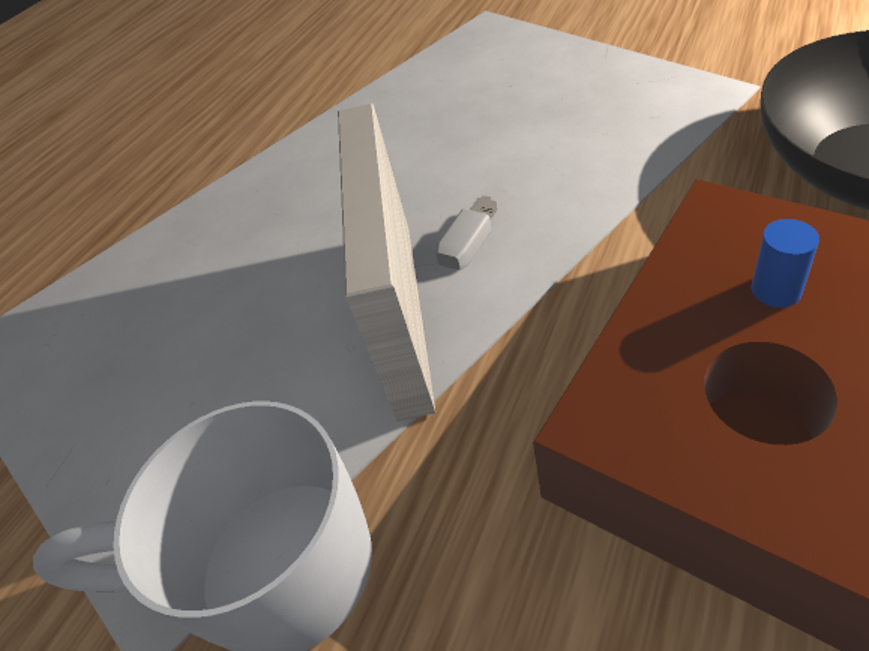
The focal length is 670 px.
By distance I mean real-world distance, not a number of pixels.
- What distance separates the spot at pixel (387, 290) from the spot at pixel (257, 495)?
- 112mm.
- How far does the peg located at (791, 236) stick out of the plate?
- 30mm.
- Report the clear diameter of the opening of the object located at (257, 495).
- 71mm.
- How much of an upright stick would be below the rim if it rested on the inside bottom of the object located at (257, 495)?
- 56mm.
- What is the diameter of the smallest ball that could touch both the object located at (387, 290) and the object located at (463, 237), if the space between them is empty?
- 13mm.
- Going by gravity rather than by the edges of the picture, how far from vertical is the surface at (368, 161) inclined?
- 90 degrees.
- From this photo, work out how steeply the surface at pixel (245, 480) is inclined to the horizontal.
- 85 degrees.
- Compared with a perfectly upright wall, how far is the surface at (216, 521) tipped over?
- 6 degrees.
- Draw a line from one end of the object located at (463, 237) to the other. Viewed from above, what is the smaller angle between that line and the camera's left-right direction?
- 61 degrees.
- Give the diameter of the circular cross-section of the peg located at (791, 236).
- 19mm.
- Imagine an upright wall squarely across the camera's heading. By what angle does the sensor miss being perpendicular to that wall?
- 42 degrees.
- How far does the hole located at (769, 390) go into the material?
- 35mm.
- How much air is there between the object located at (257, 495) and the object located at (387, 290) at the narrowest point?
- 36mm.
